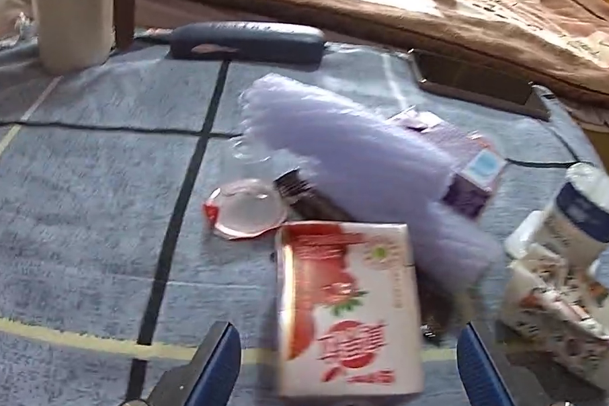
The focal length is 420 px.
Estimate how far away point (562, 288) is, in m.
0.204
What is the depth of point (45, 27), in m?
0.262
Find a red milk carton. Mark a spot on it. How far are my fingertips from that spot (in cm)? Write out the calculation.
Where the fingertips would meet: pixel (346, 330), depth ≈ 13.1 cm
Red milk carton: pixel (346, 316), depth ≈ 14.6 cm
Forward = object depth - fingertip depth = 14.6 - 13.1 = 1.5 cm
Right of the fingertips ≈ 0.0 cm
Down from the fingertips ≈ -0.1 cm
Straight-line distance = √(forward² + right² + down²) = √(1.5² + 0.0² + (-0.1)²) = 1.5 cm
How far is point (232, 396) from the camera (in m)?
0.152
